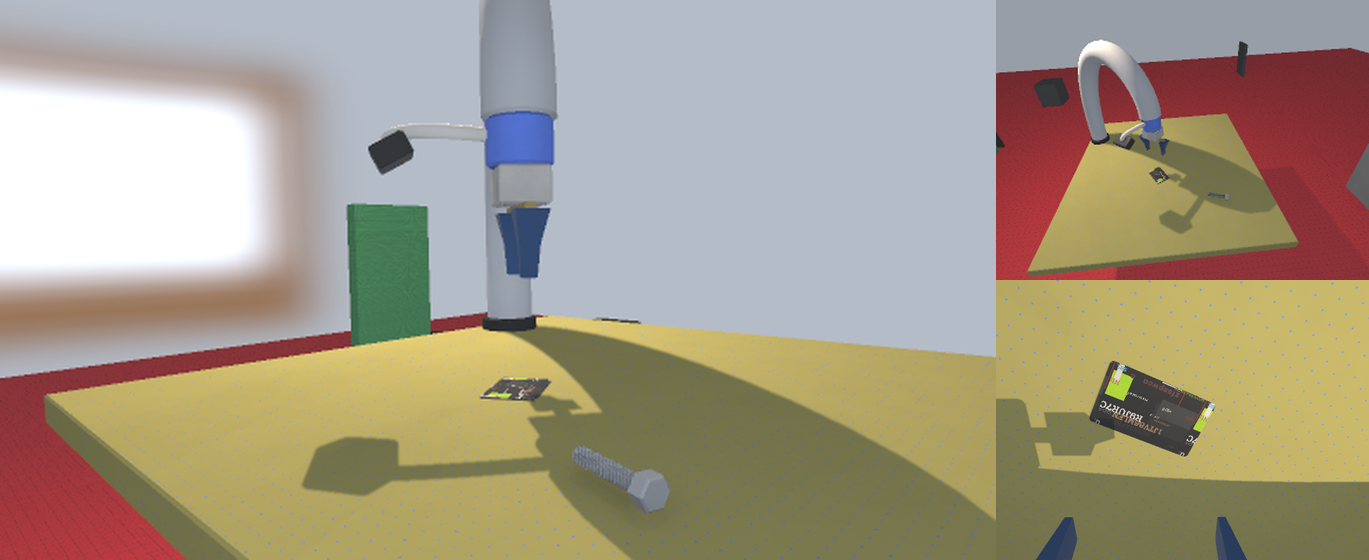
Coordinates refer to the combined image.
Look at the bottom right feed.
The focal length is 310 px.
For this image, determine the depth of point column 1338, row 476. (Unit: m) 0.280m
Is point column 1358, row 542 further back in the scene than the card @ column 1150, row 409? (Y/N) Y
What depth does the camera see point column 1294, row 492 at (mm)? 288mm
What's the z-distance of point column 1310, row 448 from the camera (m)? 0.265m
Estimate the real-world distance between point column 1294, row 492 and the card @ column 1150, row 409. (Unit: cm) 15.4cm
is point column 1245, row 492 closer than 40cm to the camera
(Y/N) Y
